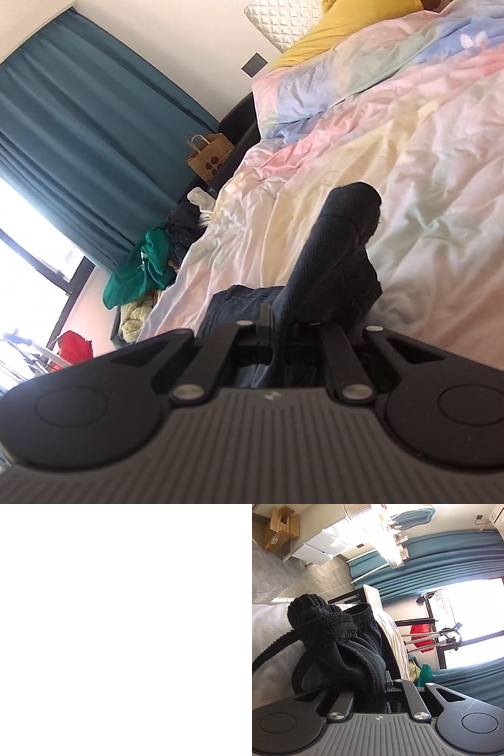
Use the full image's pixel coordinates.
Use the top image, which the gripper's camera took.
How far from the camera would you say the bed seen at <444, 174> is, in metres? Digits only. 0.253
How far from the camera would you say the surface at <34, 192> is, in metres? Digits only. 1.370
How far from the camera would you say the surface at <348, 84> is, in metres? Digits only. 0.572
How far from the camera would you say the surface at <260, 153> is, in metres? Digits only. 0.715
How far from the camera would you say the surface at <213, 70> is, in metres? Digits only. 1.545
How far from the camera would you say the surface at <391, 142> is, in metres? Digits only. 0.357
